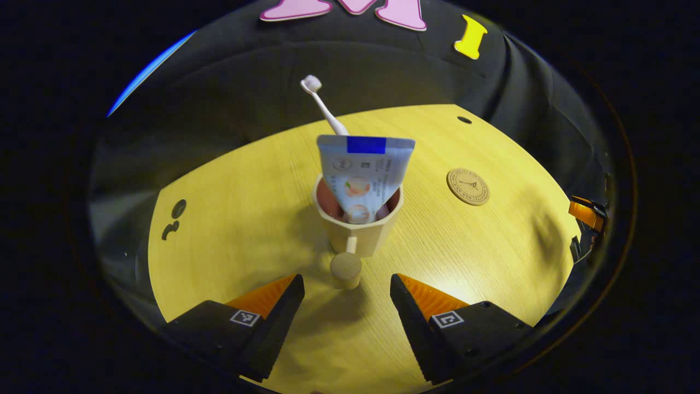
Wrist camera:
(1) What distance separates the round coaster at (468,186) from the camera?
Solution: 26.9 cm
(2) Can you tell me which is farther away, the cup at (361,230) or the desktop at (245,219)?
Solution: the desktop
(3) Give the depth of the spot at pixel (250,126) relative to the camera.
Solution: 30.7 cm
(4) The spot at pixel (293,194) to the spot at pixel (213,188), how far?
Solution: 19.7 cm
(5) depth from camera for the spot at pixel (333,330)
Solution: 15.0 cm
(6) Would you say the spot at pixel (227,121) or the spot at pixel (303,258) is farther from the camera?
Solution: the spot at pixel (227,121)
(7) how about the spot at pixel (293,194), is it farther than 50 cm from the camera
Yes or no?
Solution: no
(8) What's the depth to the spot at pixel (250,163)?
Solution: 31.7 cm
